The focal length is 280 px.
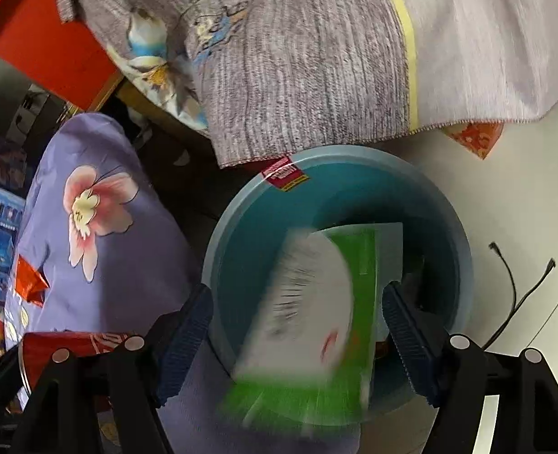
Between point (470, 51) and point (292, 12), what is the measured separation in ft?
0.638

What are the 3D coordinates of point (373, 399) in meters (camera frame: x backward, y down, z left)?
(-0.172, 0.131, -0.068)

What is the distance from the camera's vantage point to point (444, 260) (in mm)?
192

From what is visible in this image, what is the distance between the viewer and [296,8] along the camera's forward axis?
0.230 metres

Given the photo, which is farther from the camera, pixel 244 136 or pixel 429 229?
pixel 244 136

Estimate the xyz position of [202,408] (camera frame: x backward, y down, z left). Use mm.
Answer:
(-169, 134, 59)

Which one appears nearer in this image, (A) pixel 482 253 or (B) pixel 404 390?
(B) pixel 404 390

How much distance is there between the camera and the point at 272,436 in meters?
0.174

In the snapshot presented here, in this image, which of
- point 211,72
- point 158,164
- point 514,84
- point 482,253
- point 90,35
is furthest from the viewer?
point 158,164

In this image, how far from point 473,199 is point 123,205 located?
66.9 cm

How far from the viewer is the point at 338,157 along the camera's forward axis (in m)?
0.233

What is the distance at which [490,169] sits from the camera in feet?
1.692

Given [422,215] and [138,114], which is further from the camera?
[138,114]

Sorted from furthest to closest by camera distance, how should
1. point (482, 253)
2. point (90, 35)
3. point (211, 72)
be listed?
point (482, 253) > point (90, 35) > point (211, 72)

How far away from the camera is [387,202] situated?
10.02 inches

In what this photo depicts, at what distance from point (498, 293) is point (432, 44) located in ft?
1.697

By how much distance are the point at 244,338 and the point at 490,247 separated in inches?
21.50

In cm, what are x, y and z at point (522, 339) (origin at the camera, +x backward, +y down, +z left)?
(-38.5, 24.9, -50.9)

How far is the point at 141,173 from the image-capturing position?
36.4 cm

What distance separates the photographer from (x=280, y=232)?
0.313 m

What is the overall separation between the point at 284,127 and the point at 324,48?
0.086 metres

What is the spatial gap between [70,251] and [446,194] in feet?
2.397

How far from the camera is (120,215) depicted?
0.277m
